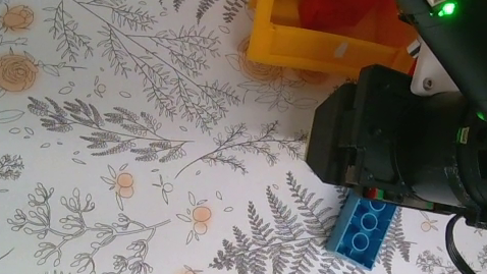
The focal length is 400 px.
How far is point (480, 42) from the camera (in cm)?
11.0
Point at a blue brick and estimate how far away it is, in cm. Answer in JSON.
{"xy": [362, 225], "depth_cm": 28.6}
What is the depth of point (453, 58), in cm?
12.0
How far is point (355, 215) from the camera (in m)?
0.290
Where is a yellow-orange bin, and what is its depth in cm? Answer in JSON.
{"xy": [369, 49], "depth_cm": 28.2}
